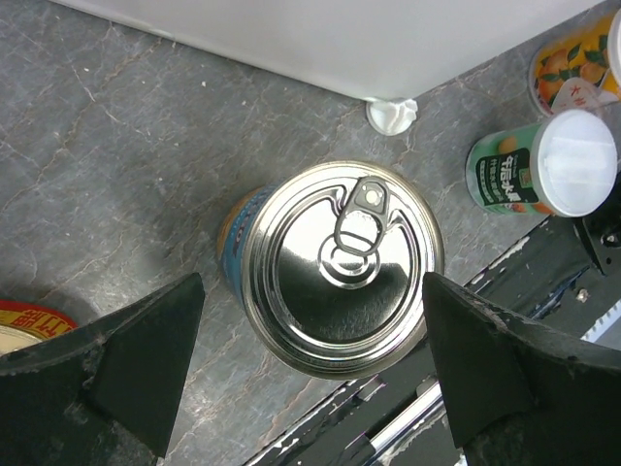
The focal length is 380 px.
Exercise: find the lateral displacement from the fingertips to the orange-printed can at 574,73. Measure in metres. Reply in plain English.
Taken left-right from the claw, the orange-printed can at 574,73 is located 0.196 metres right.
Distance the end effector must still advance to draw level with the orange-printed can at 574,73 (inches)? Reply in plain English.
Moving straight along its axis, the tool tip reaches the level of the orange-printed can at 574,73 after 7.3 inches.
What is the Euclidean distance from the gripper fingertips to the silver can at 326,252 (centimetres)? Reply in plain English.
The straight-line distance between the gripper tips and the silver can at 326,252 is 1.4 centimetres.
